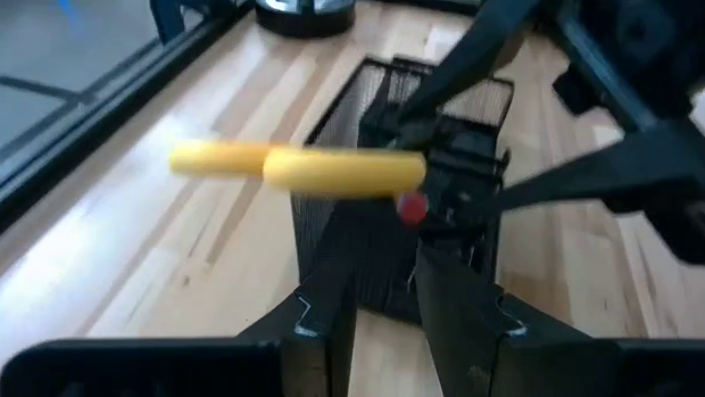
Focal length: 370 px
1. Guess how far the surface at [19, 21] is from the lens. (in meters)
Maybe 2.204 meters.
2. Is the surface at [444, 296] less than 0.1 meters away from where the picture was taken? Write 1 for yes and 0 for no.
1
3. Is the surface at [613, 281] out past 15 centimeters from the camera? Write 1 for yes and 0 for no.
1
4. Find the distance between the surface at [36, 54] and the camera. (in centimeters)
The camera is 198.2 centimeters from the surface at [36, 54].
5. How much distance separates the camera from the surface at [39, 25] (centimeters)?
Close to 218.6 centimeters.
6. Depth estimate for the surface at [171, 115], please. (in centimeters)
Estimated at 33.7 centimeters.
